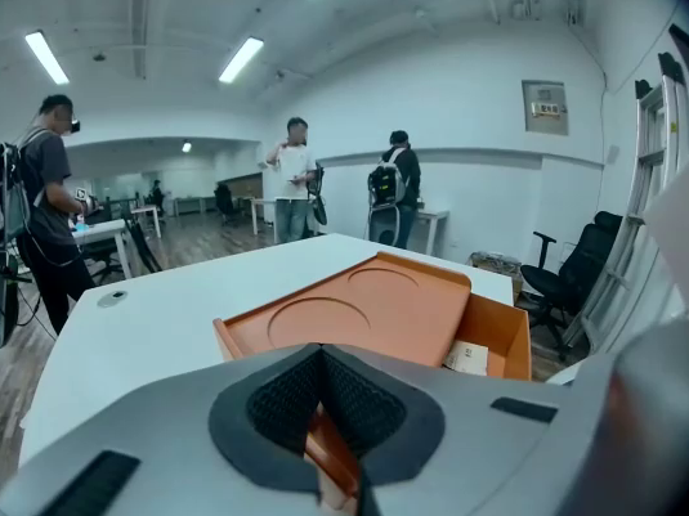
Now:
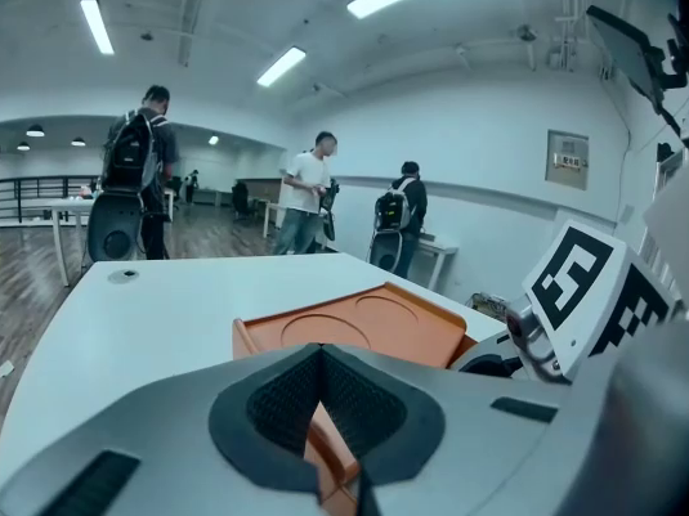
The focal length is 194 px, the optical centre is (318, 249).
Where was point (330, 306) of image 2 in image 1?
[321, 287]
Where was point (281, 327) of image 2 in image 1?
[268, 318]
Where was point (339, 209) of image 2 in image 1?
[326, 191]
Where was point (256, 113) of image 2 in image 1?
[224, 112]
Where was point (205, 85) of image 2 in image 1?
[167, 93]
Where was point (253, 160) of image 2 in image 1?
[230, 159]
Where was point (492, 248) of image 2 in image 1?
[483, 206]
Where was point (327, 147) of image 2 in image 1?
[297, 133]
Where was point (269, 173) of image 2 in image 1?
[248, 169]
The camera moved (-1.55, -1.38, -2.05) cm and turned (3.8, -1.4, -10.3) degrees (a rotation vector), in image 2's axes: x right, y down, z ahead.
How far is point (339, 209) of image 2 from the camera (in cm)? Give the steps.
Same point in image 1: (326, 191)
Lens distortion: small
Corrected for the turn = (326, 191) rotated by (-3.8, 1.4, 10.3) degrees = (340, 207)
Disparity in y = 207 − 209 = -2 px, too small to triangulate
Depth by eye ≈ 345.9 cm
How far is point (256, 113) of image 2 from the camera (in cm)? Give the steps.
Same point in image 1: (224, 112)
Lens distortion: too large to triangulate
Depth by eye ≈ 365.4 cm
